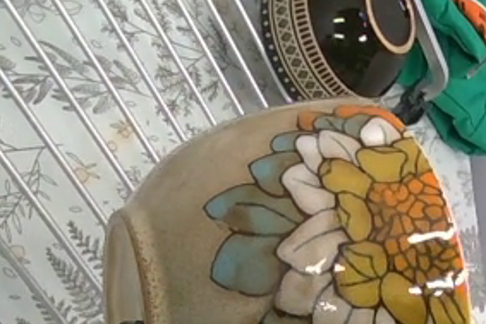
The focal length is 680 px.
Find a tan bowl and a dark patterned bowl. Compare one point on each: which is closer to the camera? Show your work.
Tan bowl: pixel (285, 256), depth ≈ 13.5 cm
Dark patterned bowl: pixel (335, 11), depth ≈ 39.9 cm
Comparison: 13.5 < 39.9
Closer: tan bowl
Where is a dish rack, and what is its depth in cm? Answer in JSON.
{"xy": [23, 127], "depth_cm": 33.5}
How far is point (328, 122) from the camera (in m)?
0.153
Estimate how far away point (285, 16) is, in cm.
40.3
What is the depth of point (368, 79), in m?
0.421
